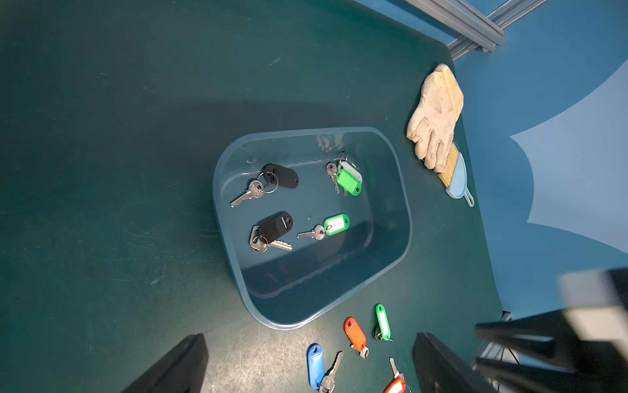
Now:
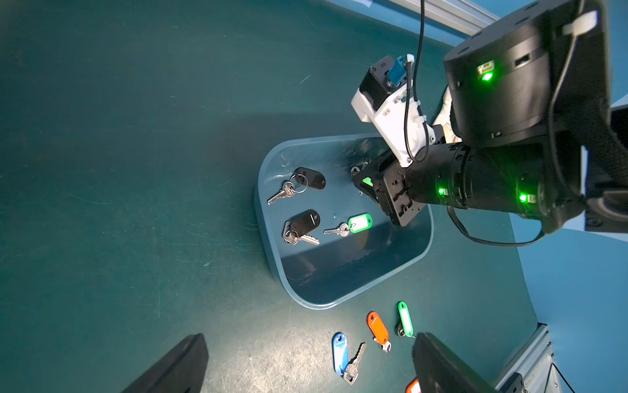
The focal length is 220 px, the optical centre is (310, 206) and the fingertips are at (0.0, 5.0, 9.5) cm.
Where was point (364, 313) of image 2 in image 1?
[341, 320]
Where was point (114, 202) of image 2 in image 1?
[19, 211]
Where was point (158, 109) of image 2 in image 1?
[82, 89]
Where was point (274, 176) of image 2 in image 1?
[238, 174]
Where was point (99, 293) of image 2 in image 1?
[0, 332]
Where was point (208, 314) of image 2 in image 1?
[158, 341]
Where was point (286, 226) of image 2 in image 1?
[253, 231]
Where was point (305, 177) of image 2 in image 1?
[275, 175]
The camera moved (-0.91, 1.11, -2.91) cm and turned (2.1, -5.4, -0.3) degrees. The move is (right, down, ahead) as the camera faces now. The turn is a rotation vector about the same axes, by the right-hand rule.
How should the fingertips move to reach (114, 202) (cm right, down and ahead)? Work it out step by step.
Match in image 1: (19, 211)
Lens distortion: small
With the camera's turn undone = (19, 211) rotated by (-2.1, 5.4, 0.3) degrees = (69, 217)
Parallax in x = 69 - 114 = -45 px
Pixels from centre = 69 - 310 = -241 px
Depth = (focal length * move right - pixels from centre * move ahead) / parallax = (220 * (-0.91) - (-241) * (-2.91)) / (-45) = (-200.2 - 701.31) / (-45) = -901.51 / (-45) = 20.0 cm
Right of the camera = (x - centre x) * depth / focal length = (114 - 310) * 20.0 / 220 = -17.8 cm
Down from the camera = (y - centre y) * depth / focal length = (202 - 206) * 20.0 / 220 = -0.4 cm
From the fingertips = (right, down, depth) - fingertips = (-17.8, -0.4, 20.0) - (0.0, 5.0, 9.5) = (-17.8, -5.4, 10.5) cm
Is that point where the fingertips would close? no
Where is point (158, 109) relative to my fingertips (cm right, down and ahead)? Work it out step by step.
Match in image 1: (82, 89)
Lens distortion: small
With the camera's turn undone = (82, 89) rotated by (-2.1, 5.4, 0.3) degrees = (125, 107)
Parallax in x = 125 - 158 = -33 px
Pixels from centre = 125 - 310 = -185 px
Depth = (focal length * move right - pixels from centre * move ahead) / parallax = (220 * (-0.91) - (-185) * (-2.91)) / (-33) = (-200.2 - 538.35) / (-33) = -738.55 / (-33) = 22.4 cm
Right of the camera ≈ -15.6 cm
Down from the camera ≈ -9.3 cm
From the fingertips = (right, down, depth) - fingertips = (-15.6, -9.3, 22.4) - (0.0, 5.0, 9.5) = (-15.6, -14.3, 12.9) cm
Is that point where the fingertips would close? no
